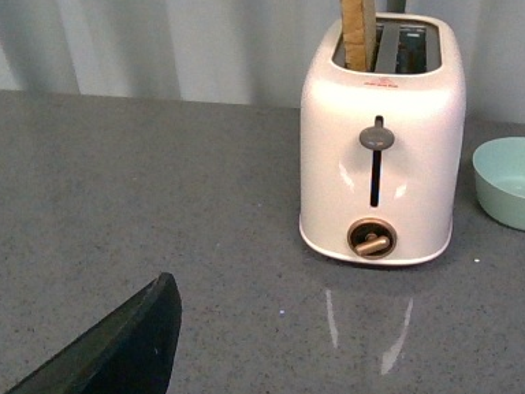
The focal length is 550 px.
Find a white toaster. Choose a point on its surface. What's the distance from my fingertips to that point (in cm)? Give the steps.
Where the fingertips would meet: pixel (391, 296), depth ~ 10.2 cm
White toaster: pixel (382, 129), depth ~ 37.2 cm
Ahead = object depth - fingertip depth = 37.2 - 10.2 = 27.0 cm
Right of the fingertips ~ 1.7 cm
Down from the fingertips ~ -5.7 cm
Total distance = sqrt(ahead**2 + right**2 + down**2) = sqrt(27.0**2 + 1.7**2 + (-5.7)**2) = 27.6 cm
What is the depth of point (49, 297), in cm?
43.0
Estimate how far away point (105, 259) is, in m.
0.470
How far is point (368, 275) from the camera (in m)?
0.458
